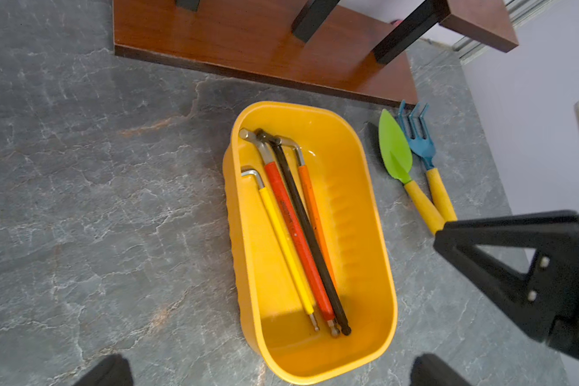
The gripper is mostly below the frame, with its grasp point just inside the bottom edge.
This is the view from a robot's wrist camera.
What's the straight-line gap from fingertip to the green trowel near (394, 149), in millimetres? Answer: The Euclidean distance from the gripper fingertips to the green trowel near (394, 149) is 433 mm.
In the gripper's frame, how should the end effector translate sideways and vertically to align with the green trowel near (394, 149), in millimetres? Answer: In the end effector's frame, pointing the fingers straight at the green trowel near (394, 149) calls for a shift of 199 mm right and 49 mm down.
